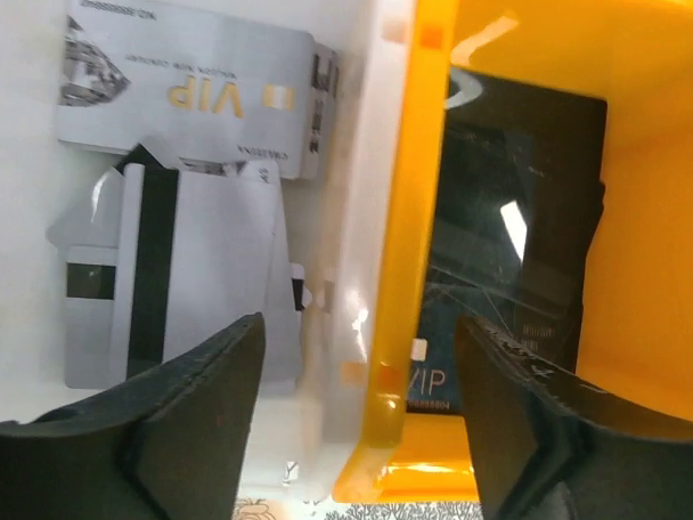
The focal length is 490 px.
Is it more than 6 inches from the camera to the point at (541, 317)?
yes
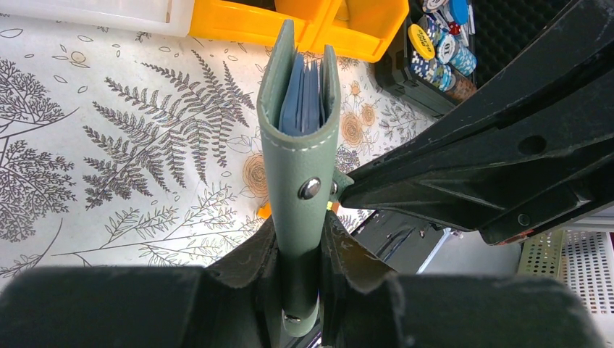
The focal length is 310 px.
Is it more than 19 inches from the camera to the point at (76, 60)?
no
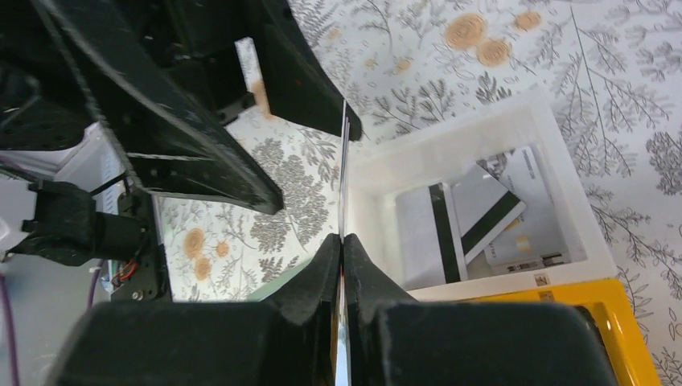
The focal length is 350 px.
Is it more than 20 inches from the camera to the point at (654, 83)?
no
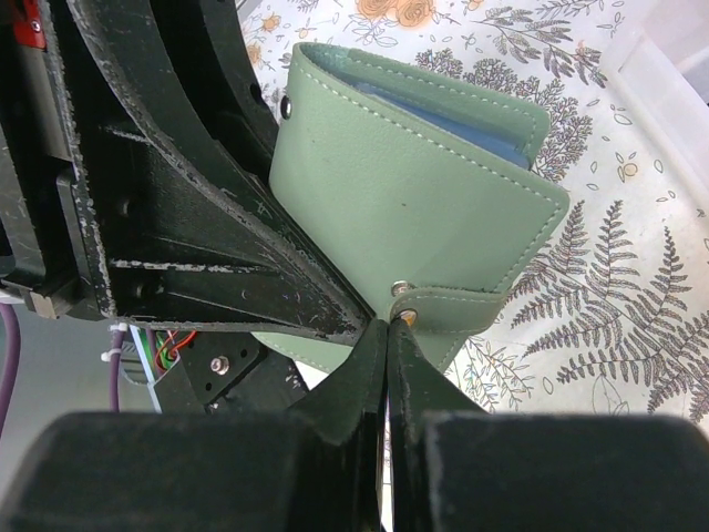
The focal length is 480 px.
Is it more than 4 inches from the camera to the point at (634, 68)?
yes
